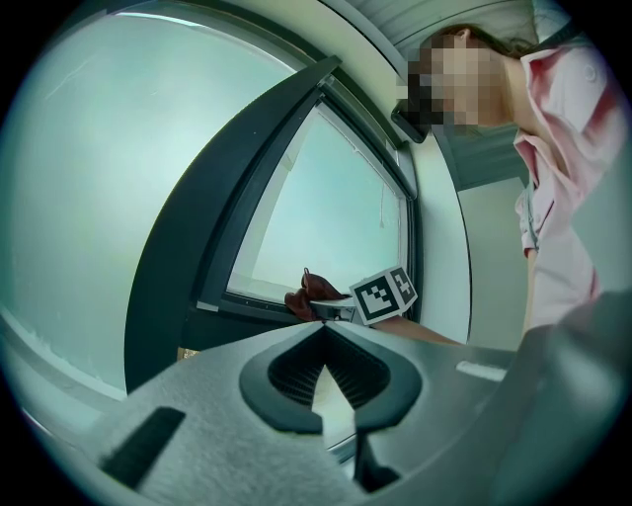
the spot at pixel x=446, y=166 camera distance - 78.2 centimetres
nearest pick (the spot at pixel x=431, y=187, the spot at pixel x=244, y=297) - the spot at pixel x=244, y=297
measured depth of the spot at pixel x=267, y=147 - 26.9 centimetres
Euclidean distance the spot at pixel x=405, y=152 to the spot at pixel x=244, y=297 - 152.0 centimetres
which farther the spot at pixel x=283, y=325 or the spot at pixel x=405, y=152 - the spot at pixel x=405, y=152
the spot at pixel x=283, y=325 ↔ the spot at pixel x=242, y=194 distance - 25.5 centimetres
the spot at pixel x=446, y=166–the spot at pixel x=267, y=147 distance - 119.7 centimetres
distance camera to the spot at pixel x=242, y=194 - 23.5 centimetres
